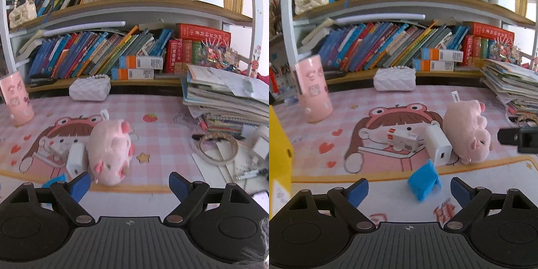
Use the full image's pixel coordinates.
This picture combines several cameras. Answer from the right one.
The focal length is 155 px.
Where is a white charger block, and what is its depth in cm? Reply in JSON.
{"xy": [438, 145], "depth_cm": 21.2}
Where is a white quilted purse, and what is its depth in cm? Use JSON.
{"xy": [395, 79], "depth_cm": 40.9}
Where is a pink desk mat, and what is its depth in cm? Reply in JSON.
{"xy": [389, 97], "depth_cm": 42.2}
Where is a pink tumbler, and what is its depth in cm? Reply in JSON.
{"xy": [313, 91], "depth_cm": 29.4}
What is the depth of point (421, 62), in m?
0.473
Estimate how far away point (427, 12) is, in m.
0.459
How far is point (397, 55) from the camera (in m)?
0.504
